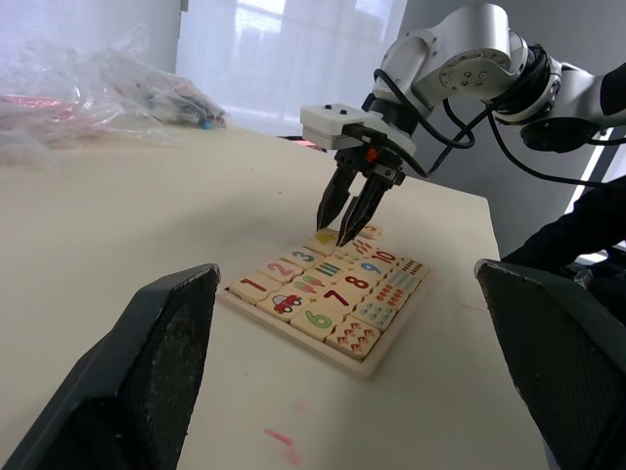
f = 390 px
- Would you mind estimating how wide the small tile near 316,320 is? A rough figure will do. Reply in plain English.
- The estimated width of the small tile near 316,320 is 26 millimeters.
